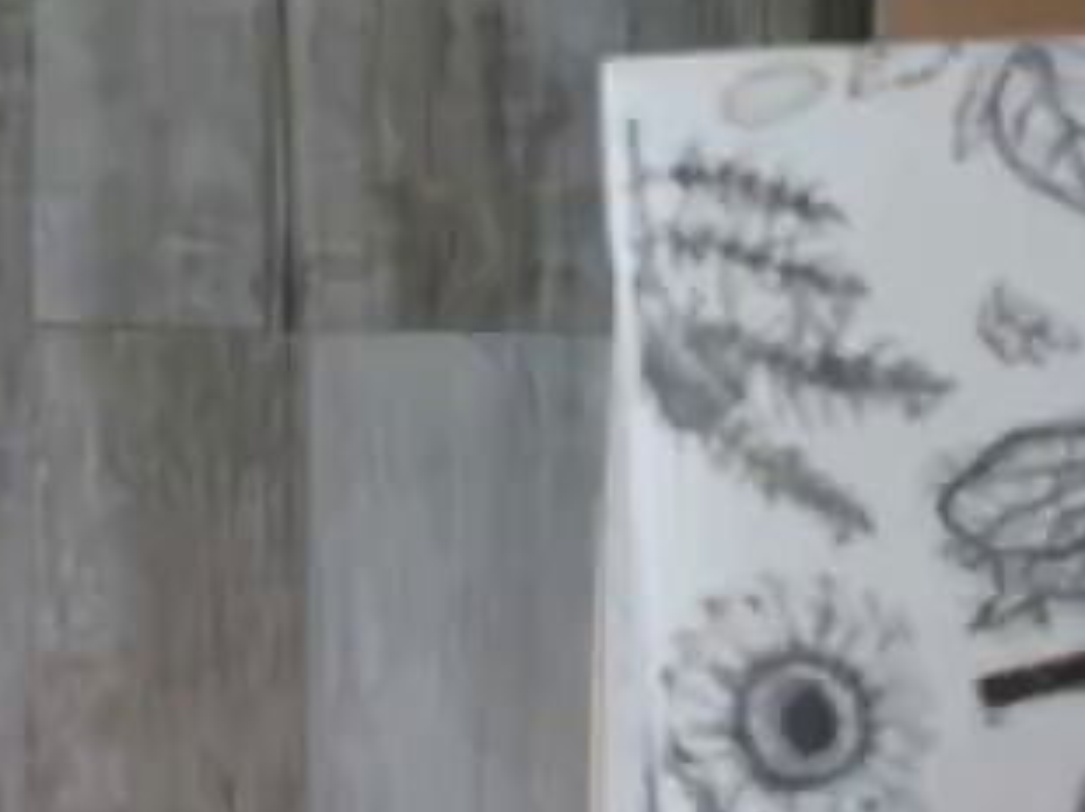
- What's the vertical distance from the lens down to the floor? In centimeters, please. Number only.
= 40.5
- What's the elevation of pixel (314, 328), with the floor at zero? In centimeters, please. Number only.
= 0.0
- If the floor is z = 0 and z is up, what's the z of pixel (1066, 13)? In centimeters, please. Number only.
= 7.5
